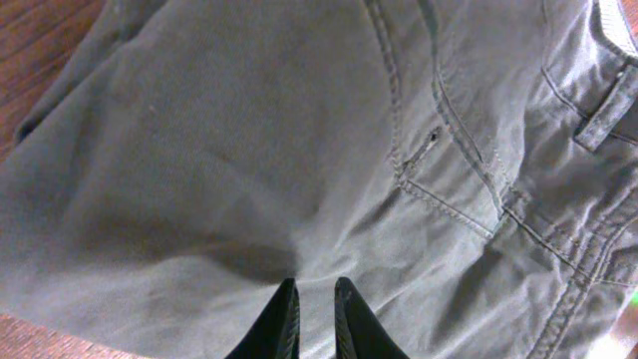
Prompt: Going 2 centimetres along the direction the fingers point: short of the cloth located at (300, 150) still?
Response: Yep

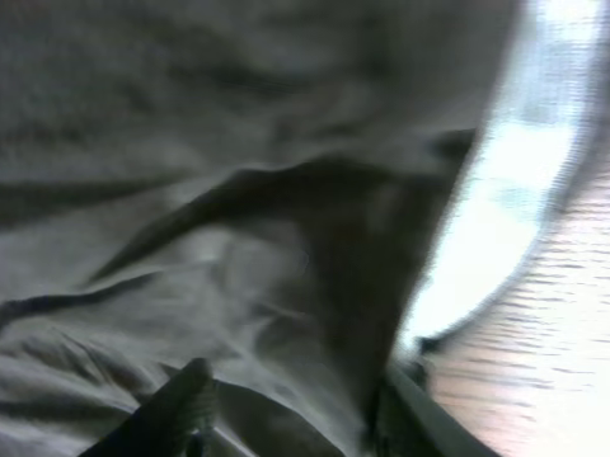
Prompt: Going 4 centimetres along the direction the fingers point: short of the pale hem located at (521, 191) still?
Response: Nope

